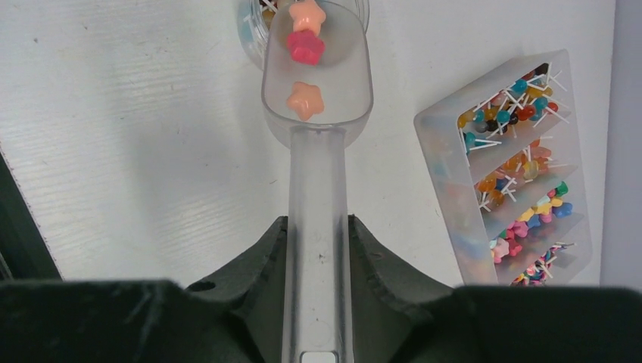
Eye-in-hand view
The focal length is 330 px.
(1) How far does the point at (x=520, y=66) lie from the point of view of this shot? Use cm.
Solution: Roughly 34cm.
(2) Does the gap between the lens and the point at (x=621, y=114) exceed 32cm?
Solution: yes
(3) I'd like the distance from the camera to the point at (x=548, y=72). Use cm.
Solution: 35cm or so.
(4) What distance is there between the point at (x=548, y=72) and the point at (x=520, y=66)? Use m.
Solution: Close to 0.04m.
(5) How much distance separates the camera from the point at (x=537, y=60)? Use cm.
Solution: It's roughly 33cm from the lens.
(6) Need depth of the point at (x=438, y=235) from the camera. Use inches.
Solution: It's roughly 15in from the lens.
